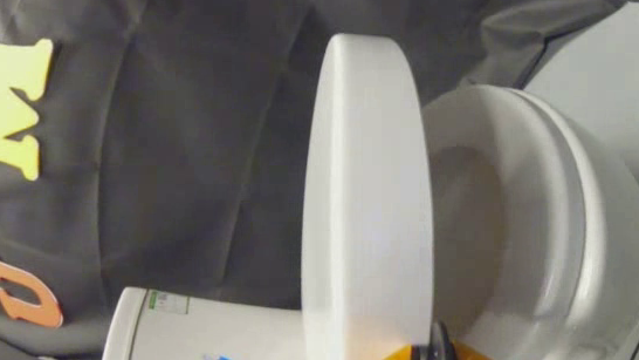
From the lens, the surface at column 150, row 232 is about 0.998 meters away.
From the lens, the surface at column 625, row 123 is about 0.532 meters away.
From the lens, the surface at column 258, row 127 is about 0.963 meters away.
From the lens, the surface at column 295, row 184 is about 1.063 meters away.
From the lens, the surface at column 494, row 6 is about 0.812 meters away.
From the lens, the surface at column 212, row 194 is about 1.010 meters away.
